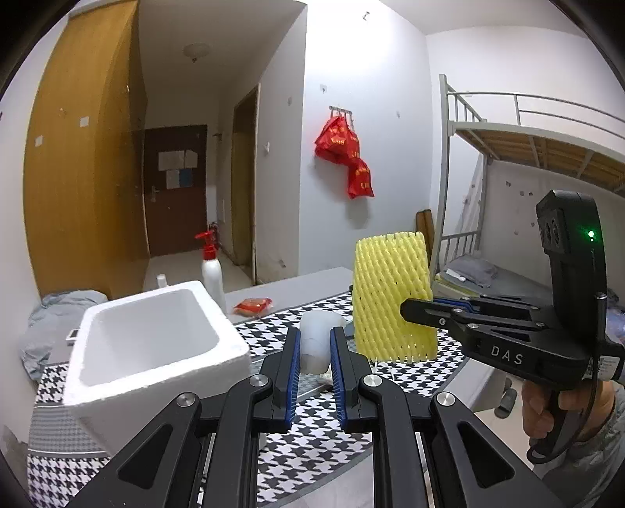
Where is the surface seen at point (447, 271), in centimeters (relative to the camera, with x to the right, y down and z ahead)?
(93.2, -0.1, 150.2)

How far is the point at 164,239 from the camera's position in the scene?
3.249 m

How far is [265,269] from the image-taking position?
2178 millimetres

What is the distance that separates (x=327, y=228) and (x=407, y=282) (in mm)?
1512

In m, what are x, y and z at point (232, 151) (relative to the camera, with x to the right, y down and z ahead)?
(-0.974, -1.429, 2.494)

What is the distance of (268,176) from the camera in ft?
5.966

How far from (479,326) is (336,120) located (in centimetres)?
161.7

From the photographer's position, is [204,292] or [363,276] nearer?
[363,276]

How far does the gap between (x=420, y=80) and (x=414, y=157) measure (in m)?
0.934

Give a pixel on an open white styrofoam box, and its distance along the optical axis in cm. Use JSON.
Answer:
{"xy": [149, 336], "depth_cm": 25.4}

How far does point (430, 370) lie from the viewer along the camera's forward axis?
36.2 cm

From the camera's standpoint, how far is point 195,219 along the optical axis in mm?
3458

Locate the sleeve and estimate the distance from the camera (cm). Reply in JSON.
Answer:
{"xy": [391, 297], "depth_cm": 19.1}

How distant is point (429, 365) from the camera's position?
37.4 centimetres

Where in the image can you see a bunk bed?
(527,156)

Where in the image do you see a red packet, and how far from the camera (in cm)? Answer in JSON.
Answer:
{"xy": [253, 306], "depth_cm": 52.3}

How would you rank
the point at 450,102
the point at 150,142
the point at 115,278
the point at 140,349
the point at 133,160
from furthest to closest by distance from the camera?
the point at 150,142 → the point at 133,160 → the point at 450,102 → the point at 115,278 → the point at 140,349

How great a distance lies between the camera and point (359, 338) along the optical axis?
19.6 cm

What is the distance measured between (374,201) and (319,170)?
58.6cm

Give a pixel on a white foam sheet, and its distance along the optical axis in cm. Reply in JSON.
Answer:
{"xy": [317, 344], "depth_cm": 12.1}

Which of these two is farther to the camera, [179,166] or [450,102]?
[179,166]

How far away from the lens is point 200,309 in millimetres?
241
